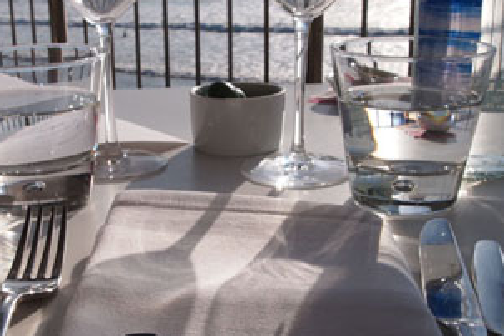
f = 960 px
Hey, how wide's the small ceramic pot seen at (238,120)? 6.1 cm.
Check whether the glass of water seen at (408,118) measures more than 10 cm from side to side. Yes or no? No.
what is distance of the small ceramic pot seen at (238,120) to the camera 63.5 cm.
